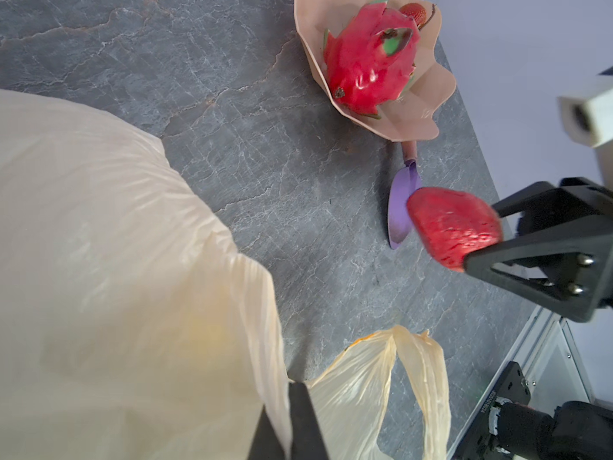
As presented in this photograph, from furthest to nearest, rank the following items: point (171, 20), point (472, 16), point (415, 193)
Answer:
point (472, 16) → point (171, 20) → point (415, 193)

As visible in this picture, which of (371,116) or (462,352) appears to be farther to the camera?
(462,352)

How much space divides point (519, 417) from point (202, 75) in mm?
580

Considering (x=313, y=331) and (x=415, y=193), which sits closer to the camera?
(x=415, y=193)

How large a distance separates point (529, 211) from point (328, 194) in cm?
18.8

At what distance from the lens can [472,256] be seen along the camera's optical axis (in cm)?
21.6

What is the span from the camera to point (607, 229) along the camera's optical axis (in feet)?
0.617

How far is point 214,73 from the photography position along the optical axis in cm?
30.0

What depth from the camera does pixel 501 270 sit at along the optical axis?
8.66 inches

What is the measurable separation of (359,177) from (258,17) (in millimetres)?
214

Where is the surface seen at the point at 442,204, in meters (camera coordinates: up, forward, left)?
(0.017, 0.224, -0.097)

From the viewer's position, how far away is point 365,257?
0.377 metres

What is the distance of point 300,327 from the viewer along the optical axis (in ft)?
1.025

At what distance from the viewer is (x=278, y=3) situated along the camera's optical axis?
0.360 meters

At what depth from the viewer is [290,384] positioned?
9.1 cm

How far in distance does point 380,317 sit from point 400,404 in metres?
0.103

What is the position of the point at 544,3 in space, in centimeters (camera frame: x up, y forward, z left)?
(31.5, 47.6, -35.1)

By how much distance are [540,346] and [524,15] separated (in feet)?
1.741

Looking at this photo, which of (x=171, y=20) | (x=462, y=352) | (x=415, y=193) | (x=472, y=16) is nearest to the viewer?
(x=415, y=193)

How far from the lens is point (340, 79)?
0.319 m

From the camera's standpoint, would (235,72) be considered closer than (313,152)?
Yes

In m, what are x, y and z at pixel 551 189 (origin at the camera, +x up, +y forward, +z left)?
(0.028, 0.242, -0.185)

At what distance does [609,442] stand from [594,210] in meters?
0.318
